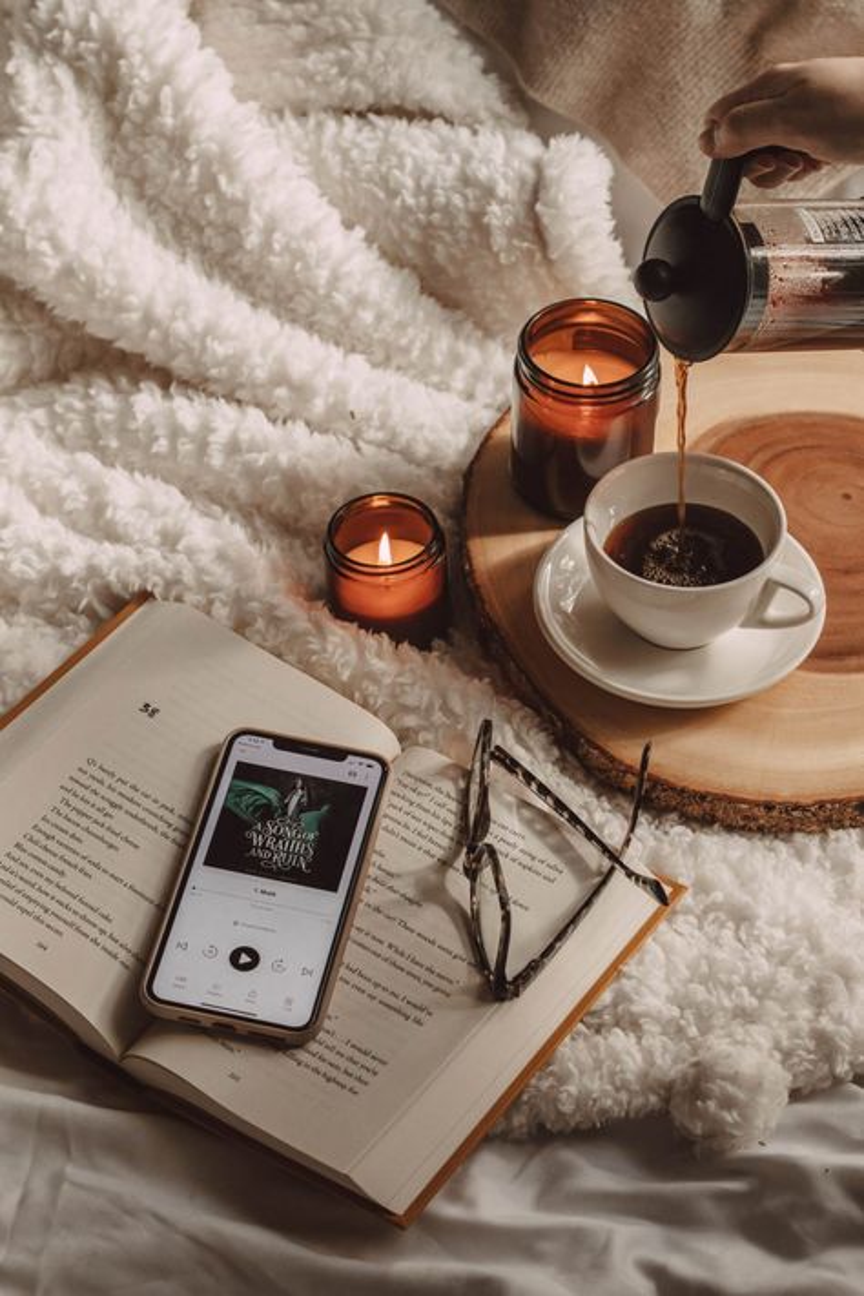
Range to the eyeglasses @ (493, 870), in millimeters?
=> About 840 millimeters.
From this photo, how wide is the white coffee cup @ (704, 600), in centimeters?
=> Somewhere near 9.0 centimeters.
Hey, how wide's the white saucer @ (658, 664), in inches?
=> 4.9 inches
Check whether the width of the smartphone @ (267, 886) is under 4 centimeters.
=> No
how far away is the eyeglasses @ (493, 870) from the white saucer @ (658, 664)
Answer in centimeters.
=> That's roughly 12.7 centimeters.
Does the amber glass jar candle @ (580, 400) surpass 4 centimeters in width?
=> Yes
